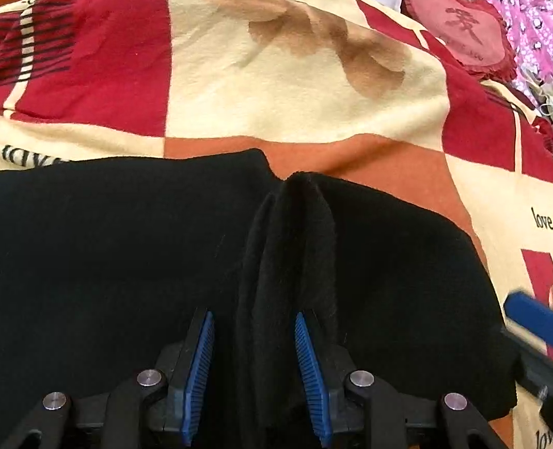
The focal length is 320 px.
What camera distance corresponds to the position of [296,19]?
21.6 cm

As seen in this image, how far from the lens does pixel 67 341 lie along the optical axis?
10.1cm

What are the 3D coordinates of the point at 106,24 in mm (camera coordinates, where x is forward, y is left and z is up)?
(186, 128, 160)

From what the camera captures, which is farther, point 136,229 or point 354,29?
point 354,29

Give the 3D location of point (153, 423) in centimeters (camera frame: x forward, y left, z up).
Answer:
(6.0, 2.8, -4.7)

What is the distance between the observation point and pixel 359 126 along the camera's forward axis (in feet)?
0.777

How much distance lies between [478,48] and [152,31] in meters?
0.855

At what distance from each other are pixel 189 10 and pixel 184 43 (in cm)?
2.8

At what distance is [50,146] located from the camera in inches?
6.24

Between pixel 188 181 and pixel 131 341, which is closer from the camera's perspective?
pixel 131 341

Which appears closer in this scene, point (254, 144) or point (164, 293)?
point (164, 293)

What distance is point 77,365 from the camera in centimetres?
9.8

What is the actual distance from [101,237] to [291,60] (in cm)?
19.0

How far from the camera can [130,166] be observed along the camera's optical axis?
0.475 ft

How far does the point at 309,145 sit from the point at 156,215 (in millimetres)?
123

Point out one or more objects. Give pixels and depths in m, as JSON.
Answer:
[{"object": "patterned blanket", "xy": [257, 77], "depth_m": 0.220}, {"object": "black pants", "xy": [50, 278], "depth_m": 0.112}]

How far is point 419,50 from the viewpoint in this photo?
25.3 centimetres

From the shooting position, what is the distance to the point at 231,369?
0.115 metres
